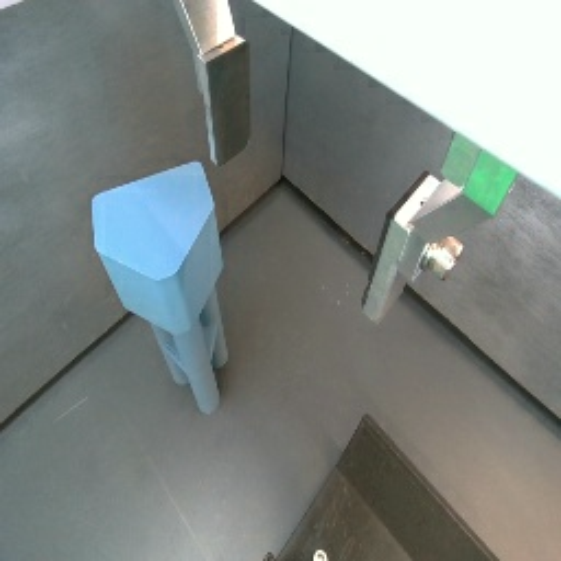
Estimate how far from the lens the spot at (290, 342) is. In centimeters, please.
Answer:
31.9cm
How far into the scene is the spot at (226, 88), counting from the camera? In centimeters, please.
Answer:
14.6cm
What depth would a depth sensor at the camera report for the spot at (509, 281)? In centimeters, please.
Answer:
29.2cm
